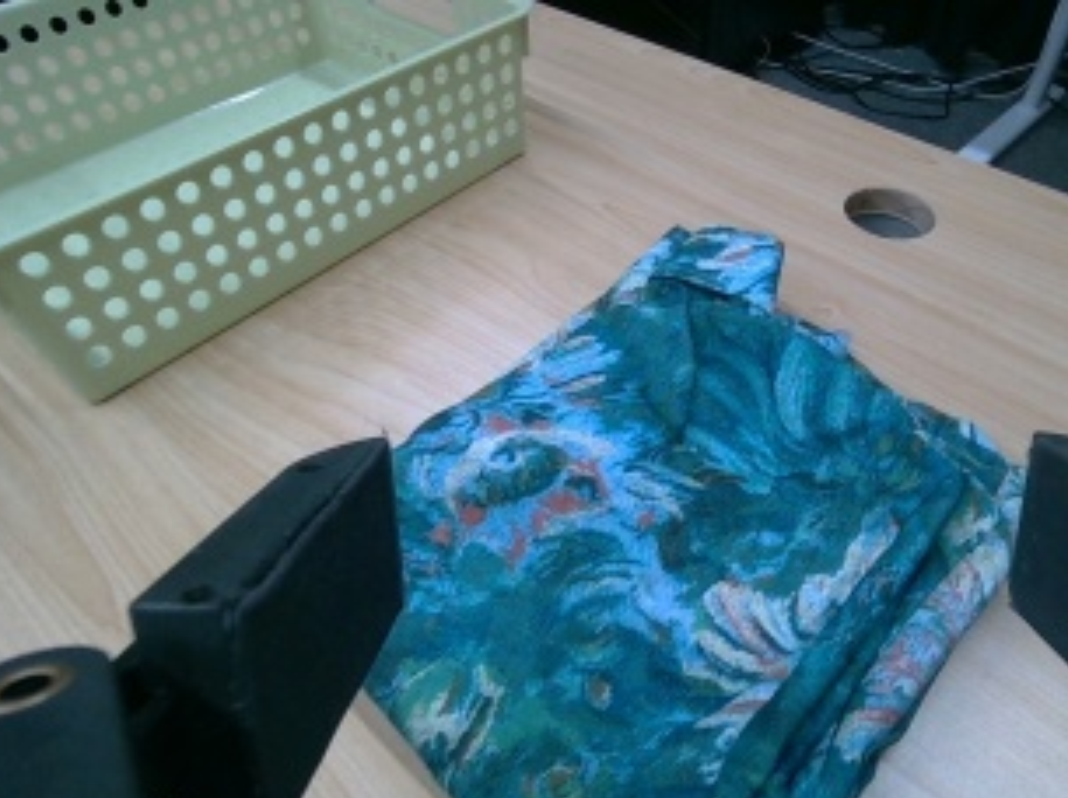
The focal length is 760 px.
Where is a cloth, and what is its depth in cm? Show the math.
Position in the image: (709, 530)
Edge pixels: (478, 394), (873, 766)
Apparent size = √((873 − 478)² + (766 − 394)²) = 543 px
Actual size ≈ 18.3 cm
Depth = focal length × actual size ÷ apparent size = 760 × 18.3 ÷ 543 = 25.6 cm
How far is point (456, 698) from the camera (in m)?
0.224
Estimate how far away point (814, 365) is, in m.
0.288
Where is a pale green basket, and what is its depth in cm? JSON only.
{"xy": [239, 183], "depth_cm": 31.6}
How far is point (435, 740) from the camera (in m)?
0.219
